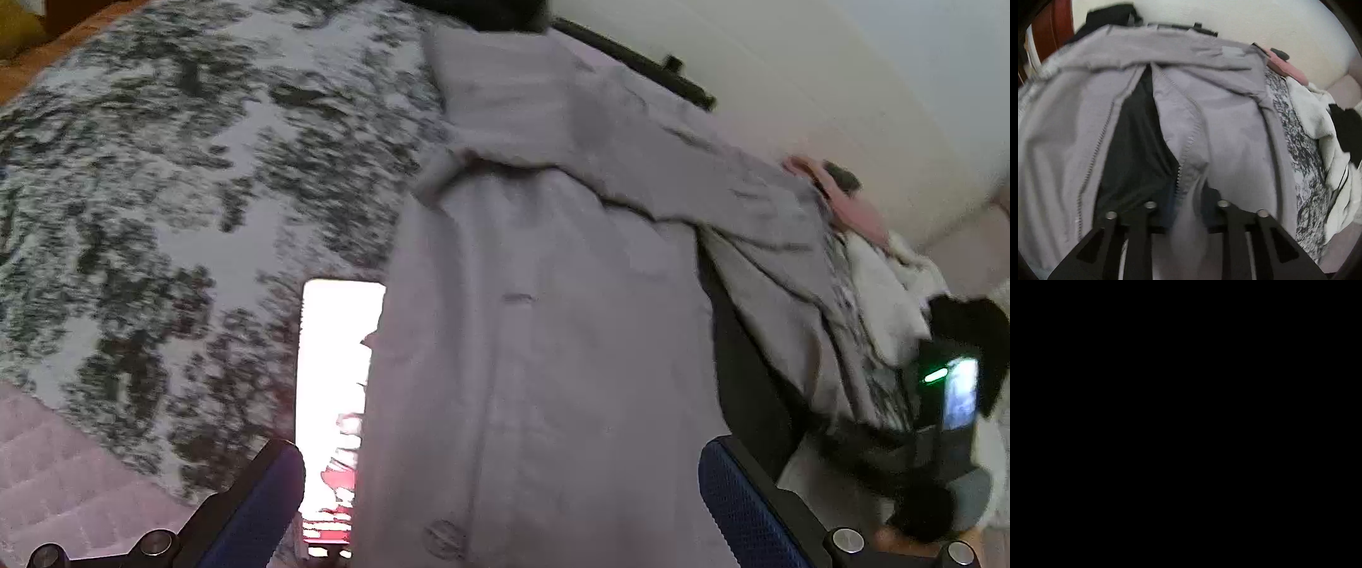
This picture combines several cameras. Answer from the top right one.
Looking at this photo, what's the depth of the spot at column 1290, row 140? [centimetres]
17.6 centimetres

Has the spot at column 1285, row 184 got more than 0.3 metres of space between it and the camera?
no

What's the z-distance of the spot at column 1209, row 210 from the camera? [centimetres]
7.7 centimetres

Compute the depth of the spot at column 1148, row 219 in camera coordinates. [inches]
2.6 inches

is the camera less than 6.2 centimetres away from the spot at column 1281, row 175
no

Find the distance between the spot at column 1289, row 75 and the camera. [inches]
12.5 inches

